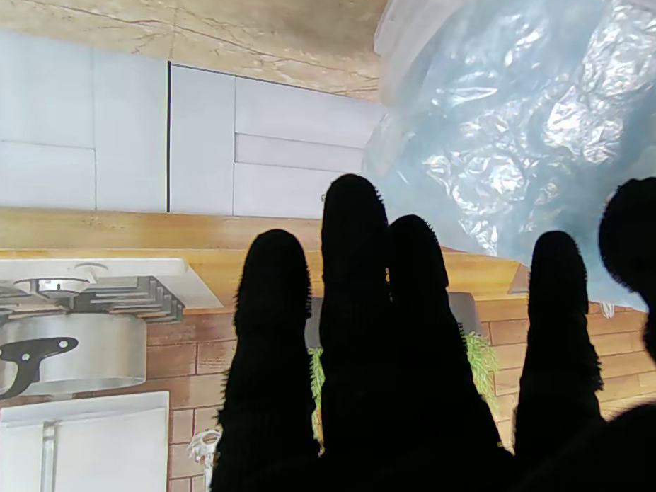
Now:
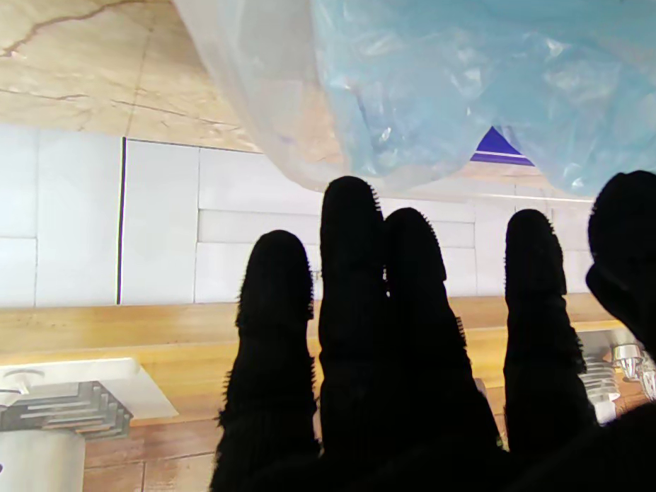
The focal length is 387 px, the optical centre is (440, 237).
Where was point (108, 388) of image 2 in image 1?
[162, 283]
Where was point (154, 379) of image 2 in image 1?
[201, 277]
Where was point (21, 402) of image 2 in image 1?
[90, 290]
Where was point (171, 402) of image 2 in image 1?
[217, 296]
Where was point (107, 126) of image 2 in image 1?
[161, 50]
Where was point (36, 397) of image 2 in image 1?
[102, 286]
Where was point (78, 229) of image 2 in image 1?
[131, 143]
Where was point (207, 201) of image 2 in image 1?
[242, 126]
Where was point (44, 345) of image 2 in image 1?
[106, 243]
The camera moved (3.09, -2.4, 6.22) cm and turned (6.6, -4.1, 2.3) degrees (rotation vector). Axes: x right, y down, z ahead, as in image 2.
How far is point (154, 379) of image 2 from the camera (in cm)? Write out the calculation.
Match in image 1: (201, 277)
Lens distortion: small
With the camera's turn undone = (201, 277) rotated by (-6.6, 4.1, -2.3) degrees = (236, 329)
Disparity in x = 236 − 154 = 82 px
Pixels from centre = 236 − 440 = -204 px
Depth = (focal length × move right − pixels from centre × move ahead) / disparity = (387 × 3.09 − (-204) × 6.22) / 82 = (1195.83 − (-1268.88)) / 82 = 2464.71 / 82 = 30.1 cm
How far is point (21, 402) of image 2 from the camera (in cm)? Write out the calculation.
Match in image 1: (90, 290)
Lens distortion: too large to triangulate
Depth ≈ 26.5 cm
